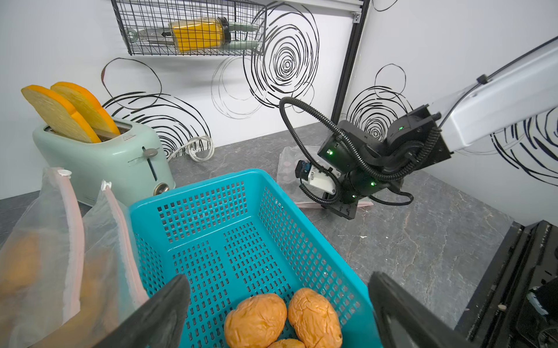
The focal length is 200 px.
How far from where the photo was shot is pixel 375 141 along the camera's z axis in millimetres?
330

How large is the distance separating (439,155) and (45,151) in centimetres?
68.0

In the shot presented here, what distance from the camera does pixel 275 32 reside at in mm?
633

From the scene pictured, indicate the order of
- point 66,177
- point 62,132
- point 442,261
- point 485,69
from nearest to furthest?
point 66,177 < point 62,132 < point 442,261 < point 485,69

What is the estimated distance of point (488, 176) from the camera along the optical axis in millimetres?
581

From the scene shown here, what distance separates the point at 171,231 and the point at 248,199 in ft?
0.525

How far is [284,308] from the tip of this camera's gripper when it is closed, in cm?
23.4

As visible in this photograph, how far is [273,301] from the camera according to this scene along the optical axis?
0.927ft

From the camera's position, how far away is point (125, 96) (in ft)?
1.652

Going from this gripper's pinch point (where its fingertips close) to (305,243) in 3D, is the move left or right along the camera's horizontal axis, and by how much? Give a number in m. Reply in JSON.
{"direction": "right", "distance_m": 0.046}

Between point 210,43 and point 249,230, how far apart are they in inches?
14.40

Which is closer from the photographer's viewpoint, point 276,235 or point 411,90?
point 276,235

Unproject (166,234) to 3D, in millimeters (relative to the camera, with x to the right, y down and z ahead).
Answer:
(-210, 105, 372)

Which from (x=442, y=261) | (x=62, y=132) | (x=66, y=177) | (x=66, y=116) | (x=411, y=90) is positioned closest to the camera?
(x=66, y=177)

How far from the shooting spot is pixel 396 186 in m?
0.322

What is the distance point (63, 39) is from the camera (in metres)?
0.400

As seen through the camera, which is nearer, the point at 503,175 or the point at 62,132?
the point at 62,132

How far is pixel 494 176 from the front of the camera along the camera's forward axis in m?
0.571

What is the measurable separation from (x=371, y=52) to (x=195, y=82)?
68.2cm

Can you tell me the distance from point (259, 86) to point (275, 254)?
54.0 cm

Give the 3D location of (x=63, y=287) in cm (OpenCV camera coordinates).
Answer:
(-20.4, 10.1, 18.6)

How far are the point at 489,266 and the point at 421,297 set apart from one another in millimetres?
199

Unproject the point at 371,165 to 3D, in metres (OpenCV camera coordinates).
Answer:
(0.149, -0.015, 0.309)

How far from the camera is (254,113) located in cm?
73.0

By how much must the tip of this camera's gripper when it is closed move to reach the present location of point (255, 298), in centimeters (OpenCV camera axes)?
(-3.2, 11.8, 18.9)

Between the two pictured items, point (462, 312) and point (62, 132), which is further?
point (62, 132)

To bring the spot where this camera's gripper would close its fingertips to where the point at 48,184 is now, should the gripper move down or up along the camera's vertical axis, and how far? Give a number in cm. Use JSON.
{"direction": "up", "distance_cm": 3.8}
